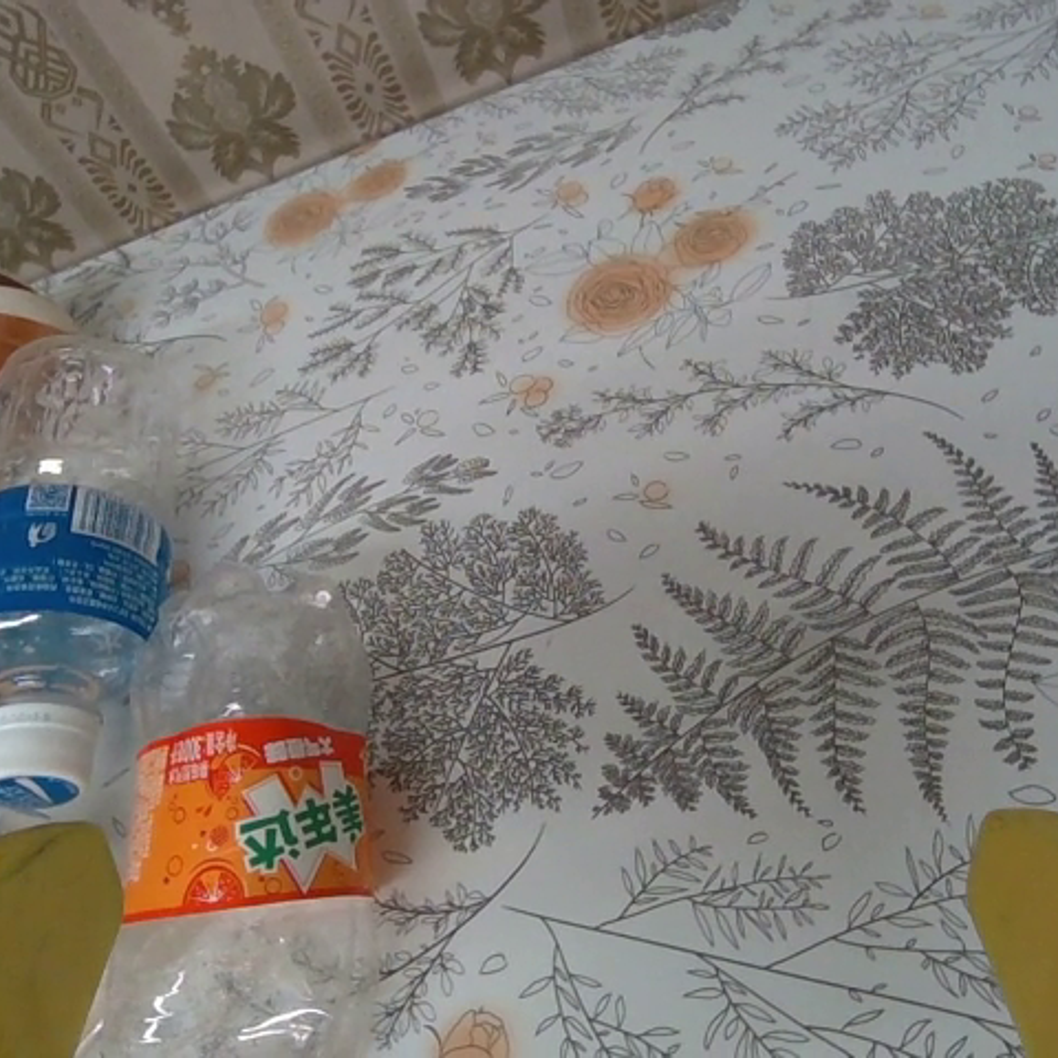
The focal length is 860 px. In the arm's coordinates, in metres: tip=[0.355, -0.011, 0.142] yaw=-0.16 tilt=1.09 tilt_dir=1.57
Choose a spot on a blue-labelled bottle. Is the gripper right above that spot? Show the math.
Blue-labelled bottle: pixel (58, 552)
Going straight down, the gripper lands at: (707, 1001)
Error right in the picture ≈ -0.166 m
Error up in the picture ≈ 0.119 m
Picture right, in the arm's axes = (cos(yaw), sin(yaw)) = (cos(-0.16), sin(-0.16)) = (0.987, -0.159)
Picture up, in the arm's axes = (-sin(yaw), cos(yaw)) = (0.159, 0.987)
Move = error right × picture right + error up × picture up = -0.166 × (0.987, -0.159) + 0.119 × (0.159, 0.987) = (-0.145, 0.144) m
Target = tip + move = (0.355, -0.011) + (-0.145, 0.144) = (0.210, 0.133) m
Distance to move = √((-0.145)² + 0.144²) = 0.204 m
Lined up (within 0.02 m)? 0.204 ≥ 0.02, so no
